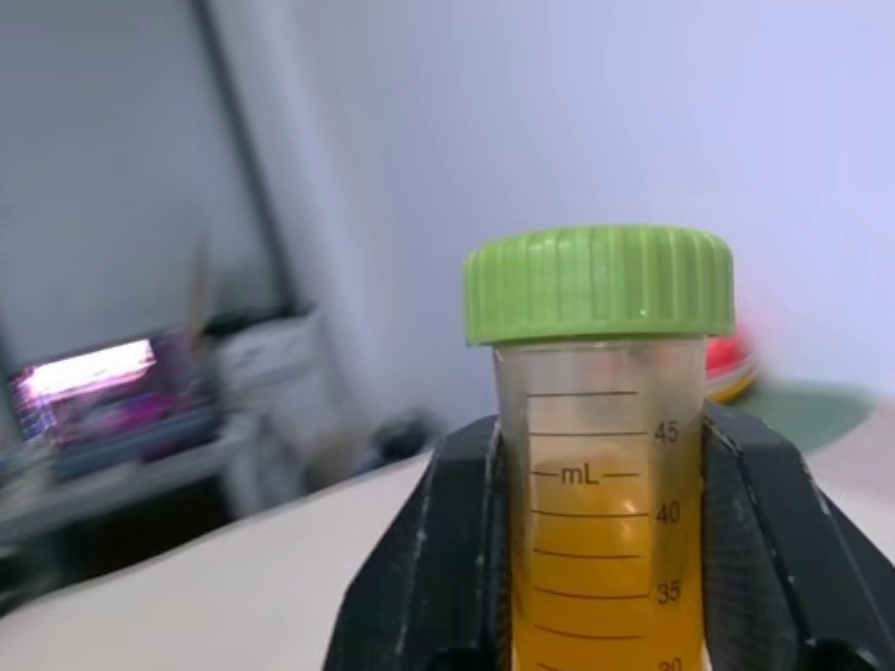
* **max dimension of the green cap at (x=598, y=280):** 1.2 inches
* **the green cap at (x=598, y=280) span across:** 0.5 inches
